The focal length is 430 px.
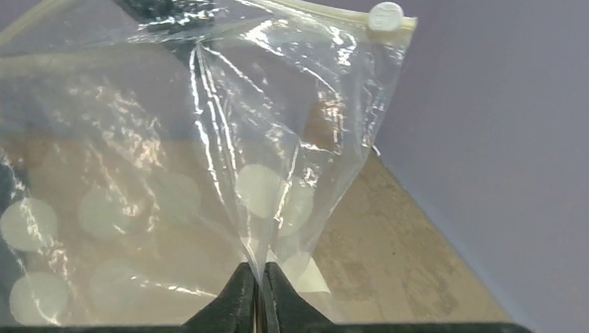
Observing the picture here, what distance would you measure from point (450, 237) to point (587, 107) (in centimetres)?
32.5

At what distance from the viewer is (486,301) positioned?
0.75 meters

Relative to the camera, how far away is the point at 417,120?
94.4 cm

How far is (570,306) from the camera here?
677mm

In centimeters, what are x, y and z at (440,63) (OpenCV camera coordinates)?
(29.0, -20.5, 89.4)

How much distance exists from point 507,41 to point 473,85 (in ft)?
0.31

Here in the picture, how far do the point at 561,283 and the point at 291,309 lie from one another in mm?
747

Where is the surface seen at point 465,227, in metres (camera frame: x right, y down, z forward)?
(0.324, 0.117, 0.840)

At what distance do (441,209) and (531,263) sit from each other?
0.657 ft

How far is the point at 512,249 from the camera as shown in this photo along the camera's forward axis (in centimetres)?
75.9

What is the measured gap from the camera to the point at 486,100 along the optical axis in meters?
0.81

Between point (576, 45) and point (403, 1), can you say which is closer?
point (576, 45)

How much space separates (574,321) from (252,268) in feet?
2.42

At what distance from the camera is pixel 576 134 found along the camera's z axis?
677 mm

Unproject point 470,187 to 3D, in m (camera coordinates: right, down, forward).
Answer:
(0.329, 0.041, 0.833)

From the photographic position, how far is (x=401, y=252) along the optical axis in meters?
0.77

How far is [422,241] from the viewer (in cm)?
81.7

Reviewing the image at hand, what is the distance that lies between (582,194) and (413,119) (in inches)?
14.39

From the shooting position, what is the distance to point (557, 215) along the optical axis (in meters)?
0.70

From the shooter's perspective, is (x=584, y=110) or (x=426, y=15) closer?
(x=584, y=110)

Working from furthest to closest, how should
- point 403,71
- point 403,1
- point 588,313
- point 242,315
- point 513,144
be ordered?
point 403,71
point 403,1
point 513,144
point 588,313
point 242,315

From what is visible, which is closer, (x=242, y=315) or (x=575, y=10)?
(x=242, y=315)

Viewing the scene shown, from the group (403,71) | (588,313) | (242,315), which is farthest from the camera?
(403,71)
